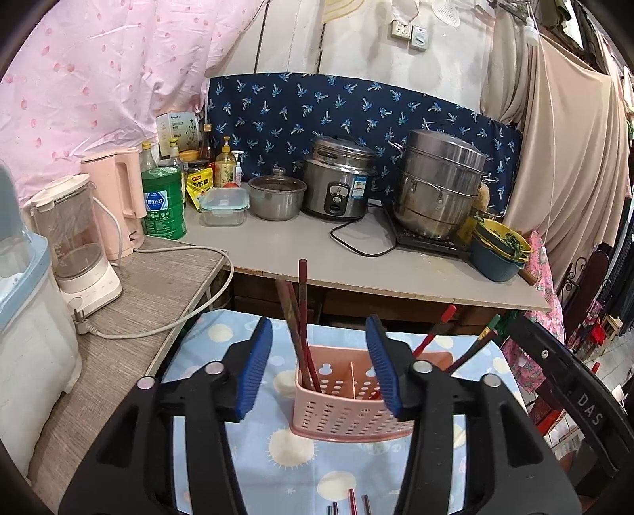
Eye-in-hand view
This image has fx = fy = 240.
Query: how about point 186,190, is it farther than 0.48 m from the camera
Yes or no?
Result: yes
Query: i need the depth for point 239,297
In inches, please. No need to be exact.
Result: around 27 in
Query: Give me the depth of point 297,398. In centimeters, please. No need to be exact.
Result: around 22 cm
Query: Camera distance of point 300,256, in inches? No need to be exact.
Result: around 24 in
